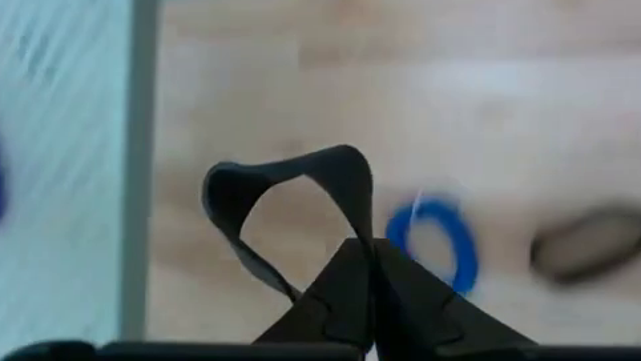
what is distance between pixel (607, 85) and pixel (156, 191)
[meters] Roughly 0.303 meters
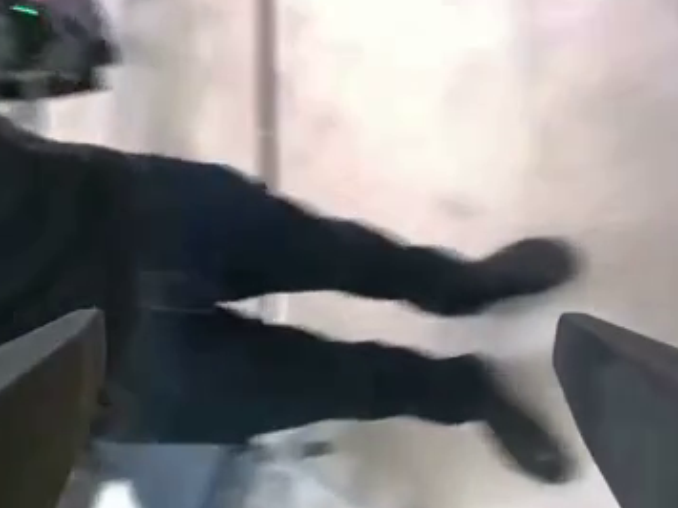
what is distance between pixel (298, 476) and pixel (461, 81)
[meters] Roughly 1.108 meters
